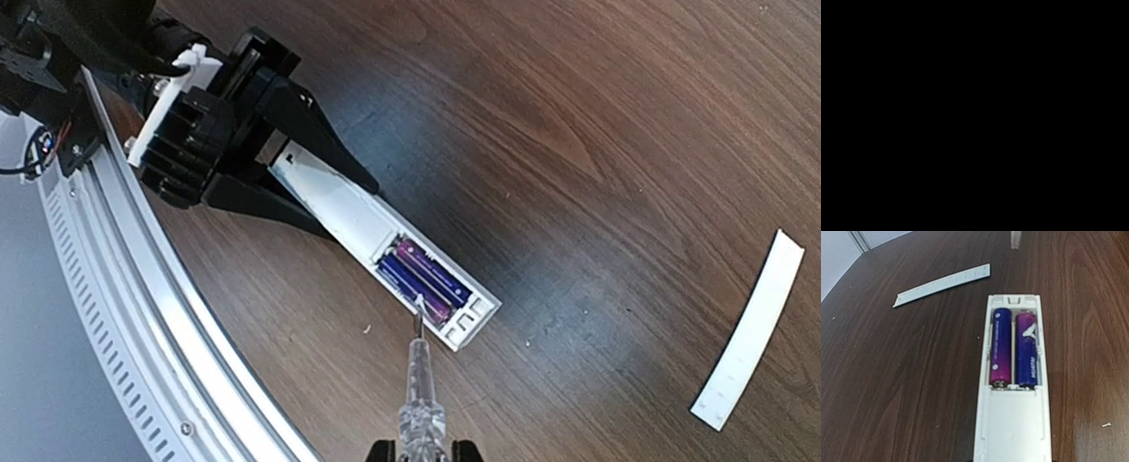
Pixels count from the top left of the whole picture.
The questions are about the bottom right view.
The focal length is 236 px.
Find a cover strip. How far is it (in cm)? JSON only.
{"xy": [941, 285], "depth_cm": 30.9}
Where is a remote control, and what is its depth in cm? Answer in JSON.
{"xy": [1013, 454], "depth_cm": 8.1}
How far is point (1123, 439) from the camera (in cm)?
13.6
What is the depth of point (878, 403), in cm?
21.2
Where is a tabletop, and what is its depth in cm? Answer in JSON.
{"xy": [863, 406], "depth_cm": 21.5}
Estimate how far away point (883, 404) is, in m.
0.209
